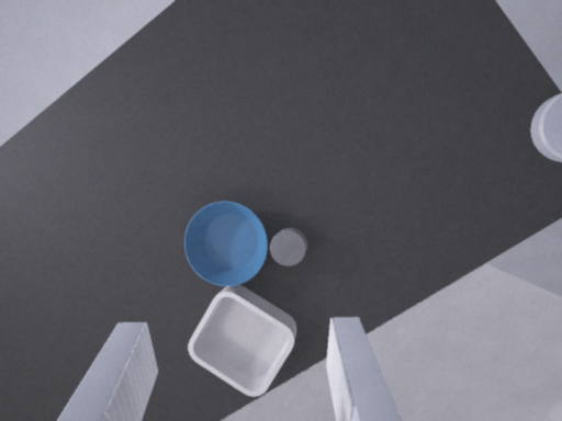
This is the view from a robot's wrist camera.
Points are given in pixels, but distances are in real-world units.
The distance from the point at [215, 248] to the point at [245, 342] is 15.0 cm.
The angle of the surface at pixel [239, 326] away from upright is 90°.
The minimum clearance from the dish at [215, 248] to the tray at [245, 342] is 0.5 cm.
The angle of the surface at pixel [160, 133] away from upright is 90°.
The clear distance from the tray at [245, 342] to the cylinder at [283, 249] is 6.7 cm.
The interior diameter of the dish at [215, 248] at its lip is 11.8 cm.
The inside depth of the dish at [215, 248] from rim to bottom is 3.0 cm.
